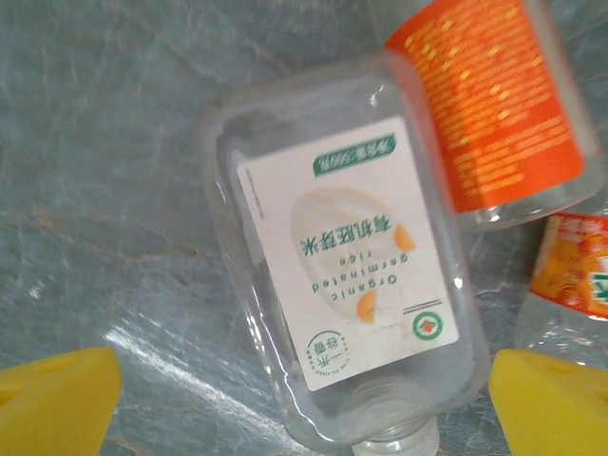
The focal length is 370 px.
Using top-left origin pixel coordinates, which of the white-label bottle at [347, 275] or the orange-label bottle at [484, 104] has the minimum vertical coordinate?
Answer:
the orange-label bottle
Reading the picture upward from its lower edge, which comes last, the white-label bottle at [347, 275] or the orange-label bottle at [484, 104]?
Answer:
the orange-label bottle
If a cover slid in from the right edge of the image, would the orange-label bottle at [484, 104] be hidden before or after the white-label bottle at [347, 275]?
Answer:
before
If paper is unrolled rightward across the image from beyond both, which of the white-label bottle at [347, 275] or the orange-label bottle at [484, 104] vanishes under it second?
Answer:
the orange-label bottle
